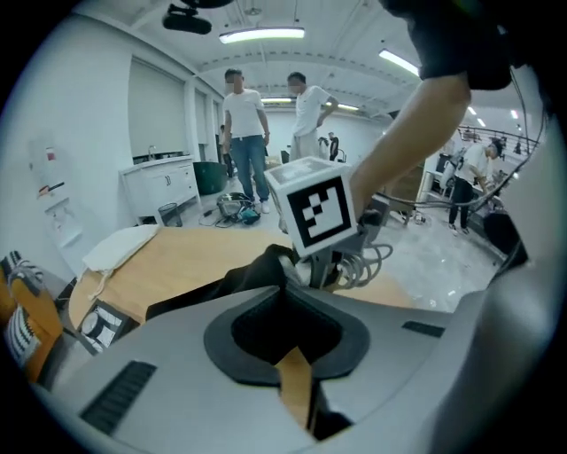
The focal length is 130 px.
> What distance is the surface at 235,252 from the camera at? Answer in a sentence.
The distance from the camera to the surface at 235,252 is 356 mm.
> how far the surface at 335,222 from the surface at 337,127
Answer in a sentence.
The straight-line distance between the surface at 335,222 and the surface at 337,127 is 5593 mm.
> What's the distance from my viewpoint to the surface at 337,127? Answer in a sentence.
The depth of the surface at 337,127 is 4047 mm.
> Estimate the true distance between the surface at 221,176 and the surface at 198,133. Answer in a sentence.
The actual distance between the surface at 221,176 and the surface at 198,133 is close to 1484 mm.
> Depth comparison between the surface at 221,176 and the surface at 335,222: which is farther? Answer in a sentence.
From the camera's viewpoint, the farther of the surface at 221,176 and the surface at 335,222 is the surface at 221,176.
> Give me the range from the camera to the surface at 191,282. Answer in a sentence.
Along the camera's viewing axis, the surface at 191,282 is 258 mm out.
